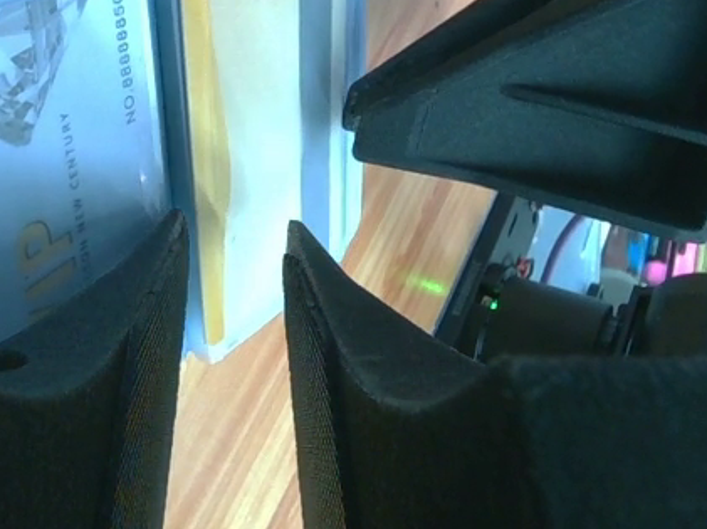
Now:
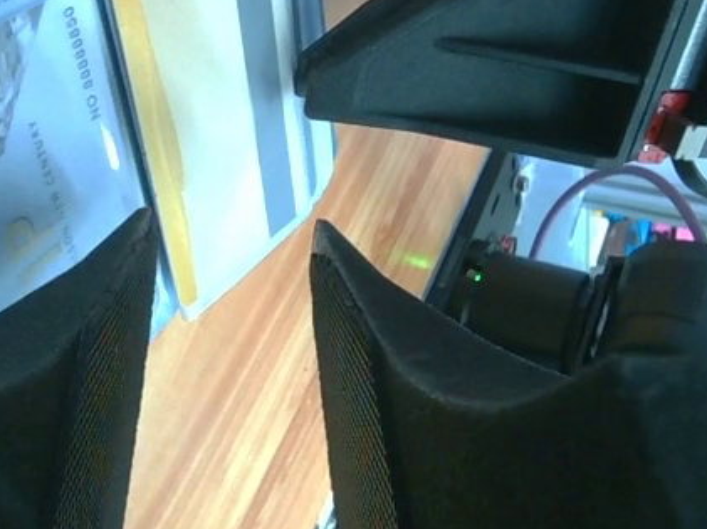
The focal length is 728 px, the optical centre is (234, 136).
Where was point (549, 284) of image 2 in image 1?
[569, 314]
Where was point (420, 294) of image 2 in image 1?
[433, 324]
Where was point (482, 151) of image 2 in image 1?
hidden
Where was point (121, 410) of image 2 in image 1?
on the gripper
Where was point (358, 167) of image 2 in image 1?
[373, 197]
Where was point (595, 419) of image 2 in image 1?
on the gripper
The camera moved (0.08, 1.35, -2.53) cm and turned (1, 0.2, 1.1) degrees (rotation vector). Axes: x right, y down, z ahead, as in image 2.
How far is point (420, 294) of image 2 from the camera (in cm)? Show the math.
Same point in image 1: (433, 324)
Lens distortion: small
With the camera's turn undone = (433, 324) rotated by (-1, -0.2, -1.1) degrees = (435, 334)
Disparity in y = 334 − 294 = 40 px
Pixels from centre = 334 − 136 = 198 px
Depth = (focal length × move down − pixels from centre × move ahead) / disparity = (728 × 1.35 − 198 × (-2.53)) / 40 = (982.8 − (-500.94)) / 40 = 1483.74 / 40 = 37.1 cm
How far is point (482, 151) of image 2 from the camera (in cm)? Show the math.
Same point in image 1: hidden, so can't triangulate
Depth by eye ≈ 41.9 cm
